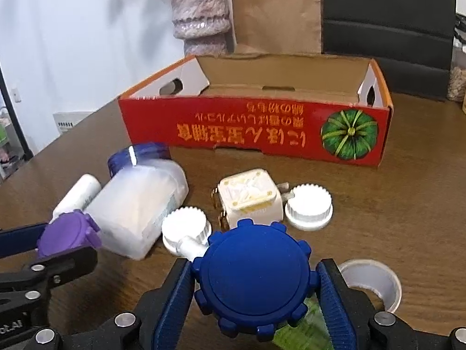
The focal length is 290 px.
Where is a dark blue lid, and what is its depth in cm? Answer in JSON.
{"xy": [257, 286], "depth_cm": 10.6}
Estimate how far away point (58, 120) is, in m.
1.054
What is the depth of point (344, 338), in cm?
7.3
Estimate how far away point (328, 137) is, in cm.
28.4
